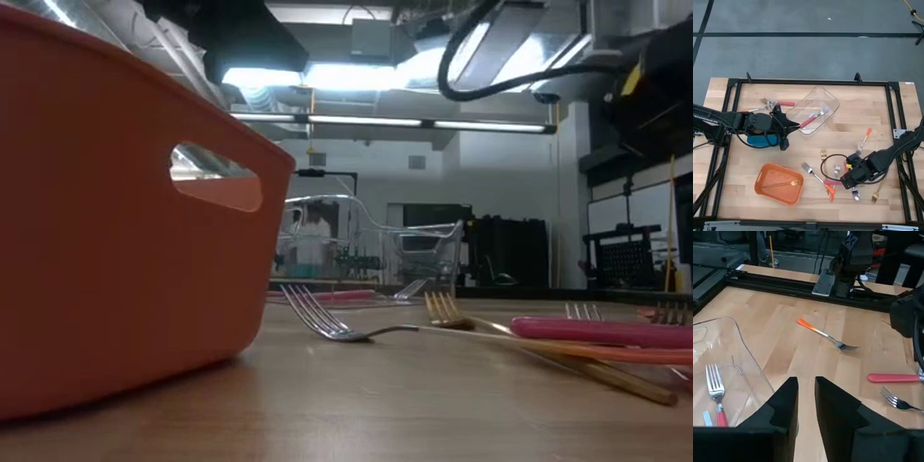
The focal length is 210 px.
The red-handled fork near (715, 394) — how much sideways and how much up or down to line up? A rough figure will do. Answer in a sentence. Move 5 inches left and 6 inches down.
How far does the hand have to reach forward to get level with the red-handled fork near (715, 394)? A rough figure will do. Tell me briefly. 8 inches or so.
